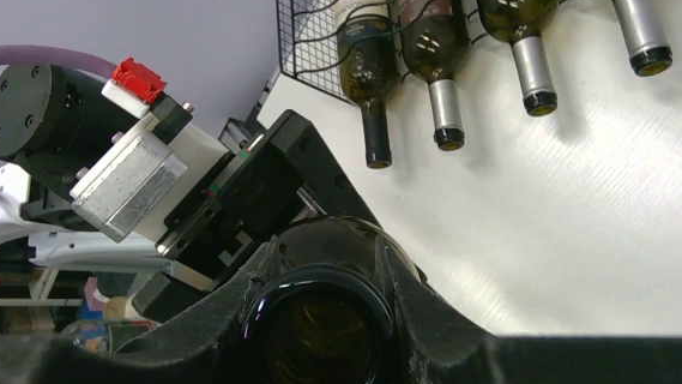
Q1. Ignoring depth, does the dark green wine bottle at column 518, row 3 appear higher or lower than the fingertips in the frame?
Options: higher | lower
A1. higher

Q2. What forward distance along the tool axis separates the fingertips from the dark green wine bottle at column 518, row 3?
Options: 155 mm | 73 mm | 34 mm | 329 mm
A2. 329 mm

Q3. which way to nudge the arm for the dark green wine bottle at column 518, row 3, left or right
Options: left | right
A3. right

